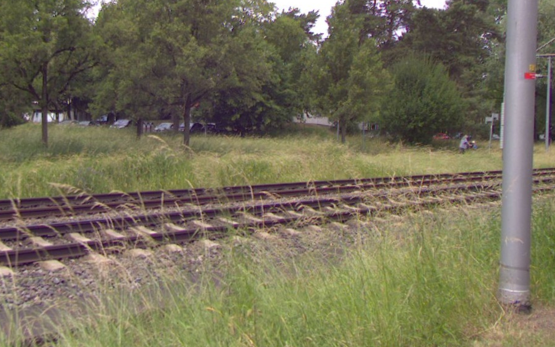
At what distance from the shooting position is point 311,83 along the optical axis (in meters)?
39.1

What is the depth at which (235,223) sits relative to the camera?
9.33m

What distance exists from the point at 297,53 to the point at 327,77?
18339 mm

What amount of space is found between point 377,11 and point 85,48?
3840 cm

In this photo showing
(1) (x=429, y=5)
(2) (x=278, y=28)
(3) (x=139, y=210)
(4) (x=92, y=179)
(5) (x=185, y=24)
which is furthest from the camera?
(2) (x=278, y=28)

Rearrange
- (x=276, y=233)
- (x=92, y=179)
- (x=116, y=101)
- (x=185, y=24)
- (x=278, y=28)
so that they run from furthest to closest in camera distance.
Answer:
1. (x=278, y=28)
2. (x=116, y=101)
3. (x=185, y=24)
4. (x=92, y=179)
5. (x=276, y=233)

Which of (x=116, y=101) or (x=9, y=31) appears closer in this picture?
(x=9, y=31)

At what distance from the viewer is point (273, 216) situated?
1179 centimetres

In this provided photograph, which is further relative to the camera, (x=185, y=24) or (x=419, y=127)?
(x=419, y=127)

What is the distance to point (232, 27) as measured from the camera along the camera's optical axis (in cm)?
2696

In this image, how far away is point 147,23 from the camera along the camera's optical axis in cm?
2653

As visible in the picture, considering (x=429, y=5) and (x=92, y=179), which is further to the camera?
(x=429, y=5)

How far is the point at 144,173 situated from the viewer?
741 inches

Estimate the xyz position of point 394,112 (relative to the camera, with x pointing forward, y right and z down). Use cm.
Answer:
(4704, 834, -437)

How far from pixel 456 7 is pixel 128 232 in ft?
145

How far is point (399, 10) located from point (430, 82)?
323 inches

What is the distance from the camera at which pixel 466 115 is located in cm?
4785

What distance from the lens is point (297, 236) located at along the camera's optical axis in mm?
9588

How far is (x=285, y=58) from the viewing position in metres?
58.4

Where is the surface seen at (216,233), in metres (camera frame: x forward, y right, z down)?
(9.00, -0.91, 0.85)

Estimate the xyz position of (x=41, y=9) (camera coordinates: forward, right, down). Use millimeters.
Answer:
(20221, -8261, -5561)

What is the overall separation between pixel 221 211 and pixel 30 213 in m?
3.43

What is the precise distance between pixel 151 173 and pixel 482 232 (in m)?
13.6
